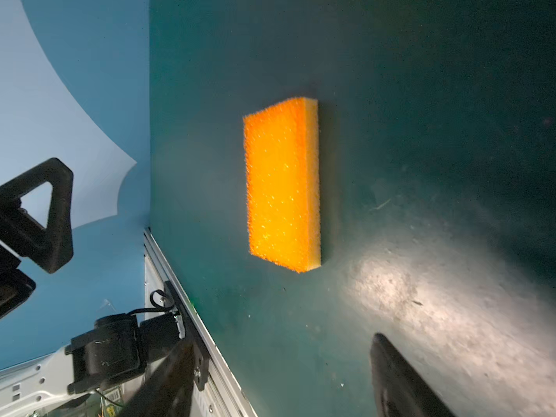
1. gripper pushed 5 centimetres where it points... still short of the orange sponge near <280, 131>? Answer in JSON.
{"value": true}
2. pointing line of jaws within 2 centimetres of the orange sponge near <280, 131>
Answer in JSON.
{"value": false}
